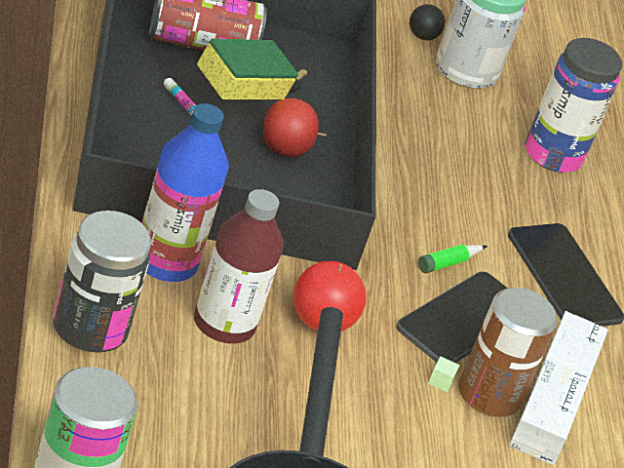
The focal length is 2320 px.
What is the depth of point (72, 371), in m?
2.035
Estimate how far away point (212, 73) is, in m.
2.454
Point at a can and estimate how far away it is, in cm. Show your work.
Pixel: (507, 352)
Opposite edges: (482, 413), (533, 291)
Size in the image = sqrt((533 - 482)^2 + (413 - 291)^2) = 132 px
Physical size ≈ 13.3 cm
Depth = focal length * physical size / size in the image = 2320 * 13.3 / 132 = 233.8 cm
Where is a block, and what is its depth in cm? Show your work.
Pixel: (444, 374)
Opposite edges: (437, 388), (449, 361)
Size in the image = sqrt((449 - 437)^2 + (388 - 361)^2) = 30 px
Physical size ≈ 2.9 cm
Depth = focal length * physical size / size in the image = 2320 * 2.9 / 30 = 224.3 cm
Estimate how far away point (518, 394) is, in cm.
227.4
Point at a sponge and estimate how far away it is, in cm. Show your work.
Pixel: (247, 69)
Opposite edges: (200, 69), (293, 69)
Size in the image = 293 - 200 = 93 px
Physical size ≈ 10.1 cm
Depth = focal length * physical size / size in the image = 2320 * 10.1 / 93 = 252.0 cm
